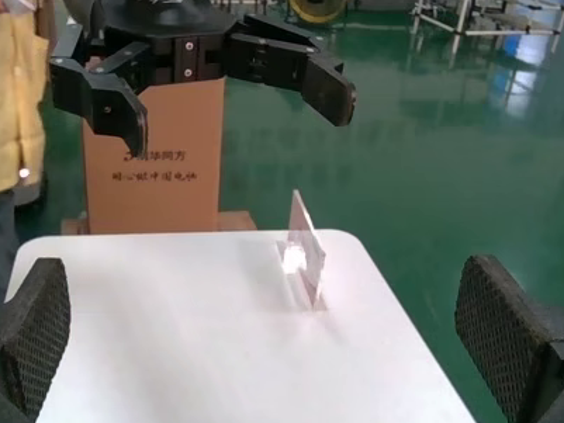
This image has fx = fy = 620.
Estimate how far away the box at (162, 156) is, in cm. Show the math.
Actual span ≈ 29.7 cm
Edges: (85, 158), (220, 155)
Span in pixels = √((220 - 85)² + (158 - 155)²) = 135 px
Distance = focal length × actual span / span in pixels = 620 × 29.7 / 135 = 136.4 cm
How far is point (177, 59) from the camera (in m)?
0.312
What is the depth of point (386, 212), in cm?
236.6
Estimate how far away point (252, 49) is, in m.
0.311
